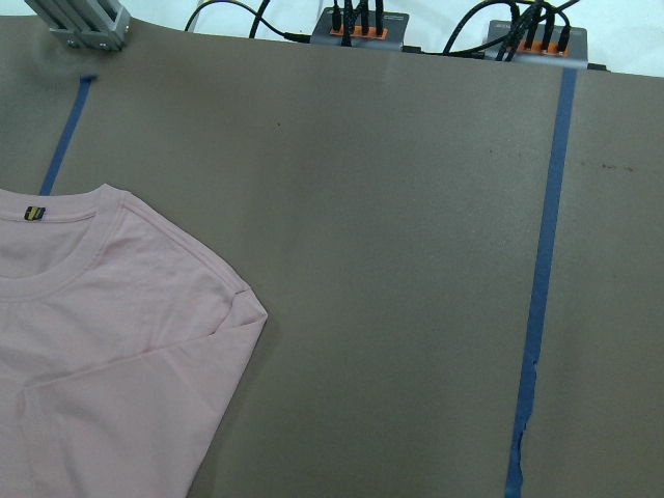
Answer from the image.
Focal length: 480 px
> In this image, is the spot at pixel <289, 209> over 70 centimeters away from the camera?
No.
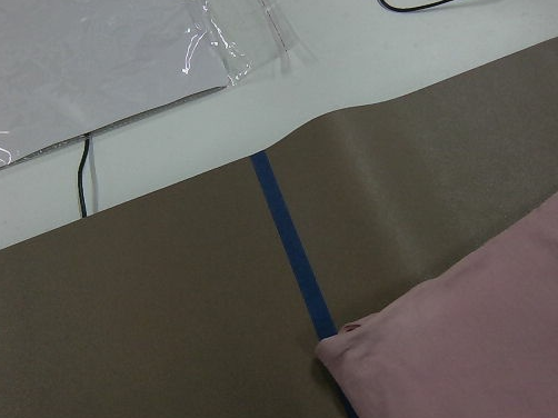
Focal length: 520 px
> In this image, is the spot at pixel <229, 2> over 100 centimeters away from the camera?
No.
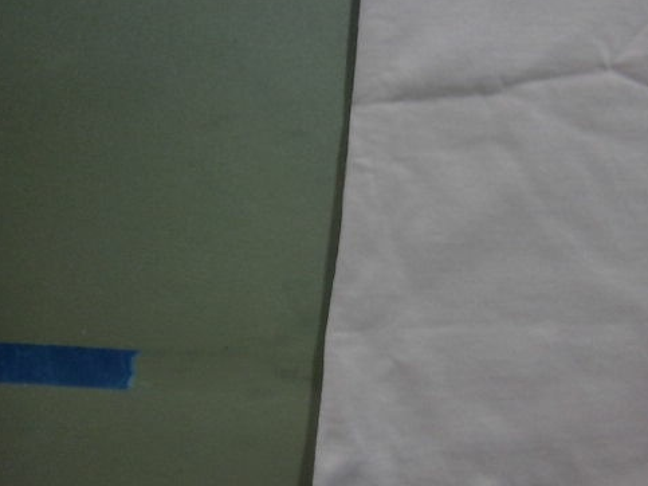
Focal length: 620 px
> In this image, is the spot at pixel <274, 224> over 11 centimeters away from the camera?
Yes.
